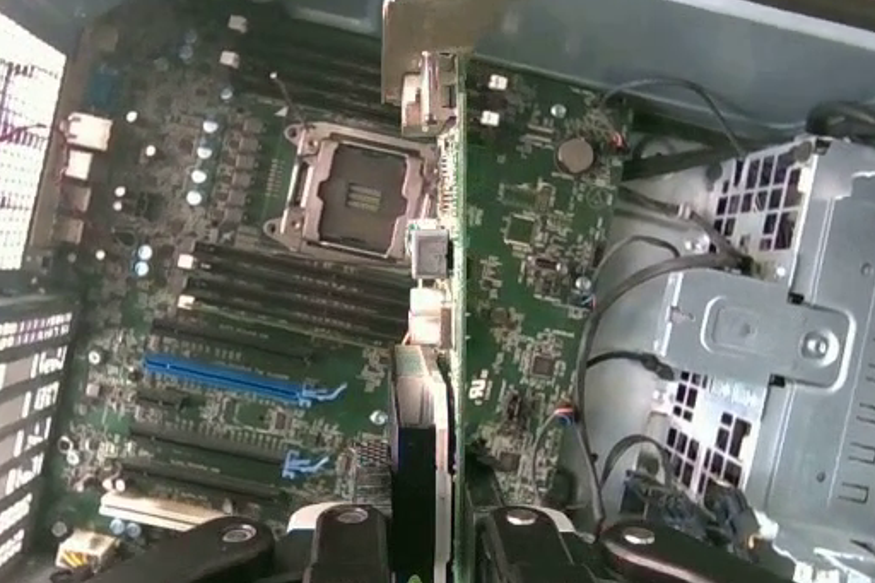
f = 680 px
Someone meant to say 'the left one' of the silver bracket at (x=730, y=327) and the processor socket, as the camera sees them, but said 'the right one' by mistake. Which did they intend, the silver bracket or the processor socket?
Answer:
the processor socket
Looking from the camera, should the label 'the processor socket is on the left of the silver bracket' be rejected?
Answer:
no
